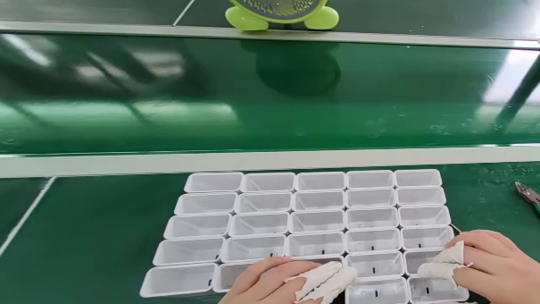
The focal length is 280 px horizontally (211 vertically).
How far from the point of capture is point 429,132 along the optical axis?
1.367ft

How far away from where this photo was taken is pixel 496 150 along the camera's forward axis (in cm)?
34.7

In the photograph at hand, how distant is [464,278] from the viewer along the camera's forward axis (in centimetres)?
16.4

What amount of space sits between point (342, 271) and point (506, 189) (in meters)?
0.273

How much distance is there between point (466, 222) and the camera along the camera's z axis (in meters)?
0.276

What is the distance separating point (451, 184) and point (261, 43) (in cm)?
64.6

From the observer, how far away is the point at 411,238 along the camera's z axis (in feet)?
0.952

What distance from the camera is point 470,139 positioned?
0.383 metres

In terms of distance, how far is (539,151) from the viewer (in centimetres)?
32.4

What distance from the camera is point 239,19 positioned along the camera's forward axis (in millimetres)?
711

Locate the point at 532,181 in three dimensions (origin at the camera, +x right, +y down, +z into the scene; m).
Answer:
(0.355, 0.046, 0.291)

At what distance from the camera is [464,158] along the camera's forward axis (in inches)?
13.78

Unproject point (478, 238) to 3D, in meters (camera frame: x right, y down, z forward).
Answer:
(0.167, 0.096, 0.186)

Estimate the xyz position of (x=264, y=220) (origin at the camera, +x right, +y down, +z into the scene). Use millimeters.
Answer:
(-8, 108, 361)
